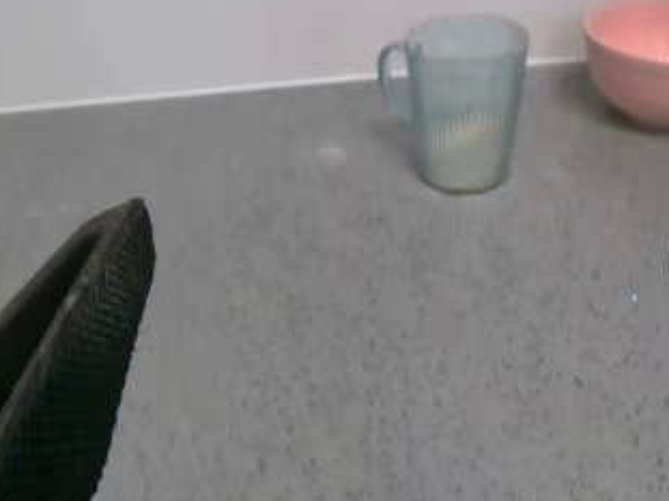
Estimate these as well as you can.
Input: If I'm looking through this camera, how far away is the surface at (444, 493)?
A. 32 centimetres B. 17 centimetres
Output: A
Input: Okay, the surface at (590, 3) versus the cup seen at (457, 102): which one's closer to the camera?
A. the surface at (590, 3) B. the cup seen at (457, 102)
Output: B
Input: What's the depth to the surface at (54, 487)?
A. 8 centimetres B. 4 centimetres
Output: A
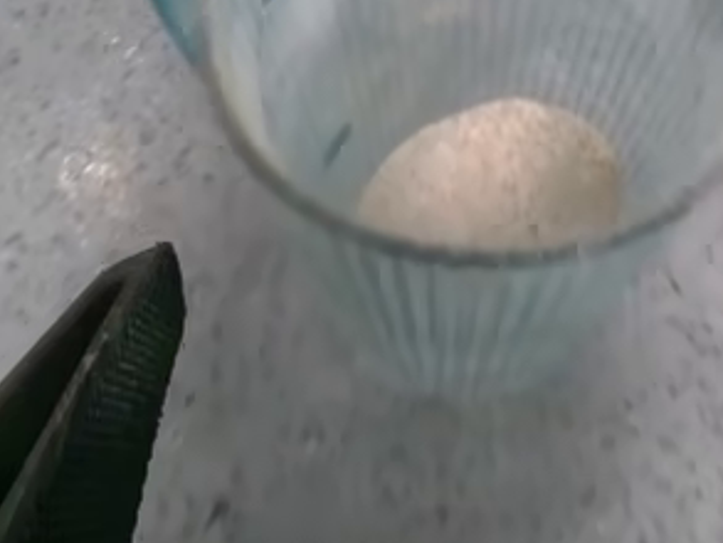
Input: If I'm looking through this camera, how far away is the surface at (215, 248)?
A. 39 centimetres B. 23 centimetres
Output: B
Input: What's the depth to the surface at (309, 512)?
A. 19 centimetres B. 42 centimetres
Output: A
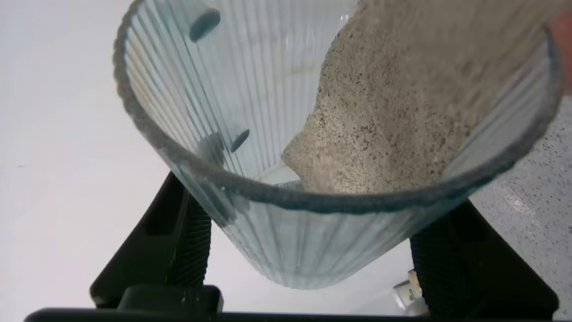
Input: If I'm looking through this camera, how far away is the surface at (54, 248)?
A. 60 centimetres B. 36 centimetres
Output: B
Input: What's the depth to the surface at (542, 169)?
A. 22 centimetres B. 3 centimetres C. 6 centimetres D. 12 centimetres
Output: A
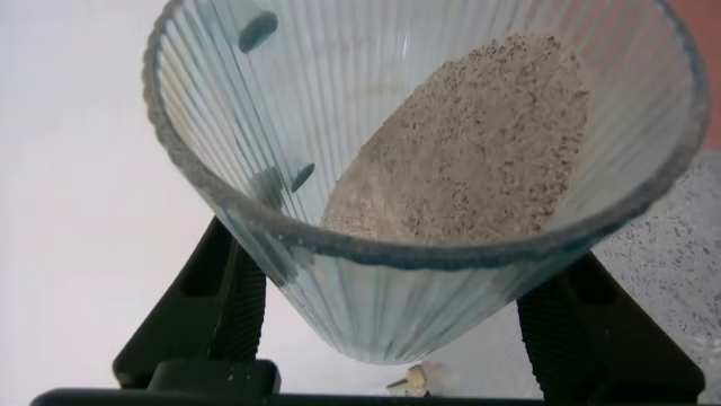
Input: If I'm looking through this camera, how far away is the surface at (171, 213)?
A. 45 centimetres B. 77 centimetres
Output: A
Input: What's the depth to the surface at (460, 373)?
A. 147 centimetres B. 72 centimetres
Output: B
